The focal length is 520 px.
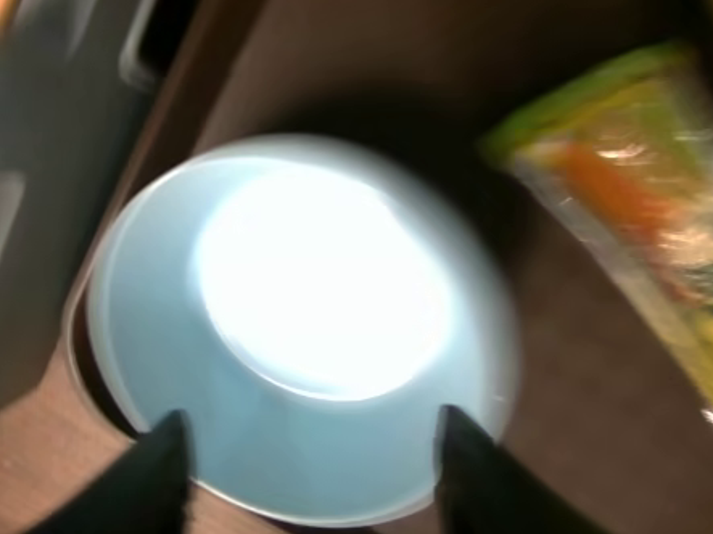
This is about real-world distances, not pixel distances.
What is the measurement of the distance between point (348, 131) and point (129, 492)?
0.141 meters

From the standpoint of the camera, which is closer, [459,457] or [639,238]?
[459,457]

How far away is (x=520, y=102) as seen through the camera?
177mm

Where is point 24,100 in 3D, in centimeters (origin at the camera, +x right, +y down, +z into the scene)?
(-8.5, -4.3, 12.4)

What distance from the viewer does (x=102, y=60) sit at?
14.4 centimetres

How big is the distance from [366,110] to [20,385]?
17.6 centimetres

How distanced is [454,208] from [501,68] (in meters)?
0.048

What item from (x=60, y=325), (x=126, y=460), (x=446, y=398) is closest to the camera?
(x=126, y=460)

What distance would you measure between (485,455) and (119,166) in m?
0.164

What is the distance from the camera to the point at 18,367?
0.635 feet

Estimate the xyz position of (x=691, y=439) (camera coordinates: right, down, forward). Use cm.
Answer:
(12.4, 6.5, 20.7)

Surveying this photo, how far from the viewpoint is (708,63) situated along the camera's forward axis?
17.2cm

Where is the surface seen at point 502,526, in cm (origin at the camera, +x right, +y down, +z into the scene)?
(1.7, 3.1, 6.4)

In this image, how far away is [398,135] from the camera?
18.1 centimetres

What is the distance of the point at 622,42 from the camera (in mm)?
171

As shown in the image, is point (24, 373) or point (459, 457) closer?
point (459, 457)

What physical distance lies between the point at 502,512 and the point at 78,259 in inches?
7.13

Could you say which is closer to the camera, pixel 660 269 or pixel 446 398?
pixel 446 398

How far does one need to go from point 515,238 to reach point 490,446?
4.80 inches

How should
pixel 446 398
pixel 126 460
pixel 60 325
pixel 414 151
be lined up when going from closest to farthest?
pixel 126 460 < pixel 446 398 < pixel 414 151 < pixel 60 325

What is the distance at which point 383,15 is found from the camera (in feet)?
0.559

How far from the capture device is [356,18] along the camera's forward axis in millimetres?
171

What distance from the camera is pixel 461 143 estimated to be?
0.181 metres
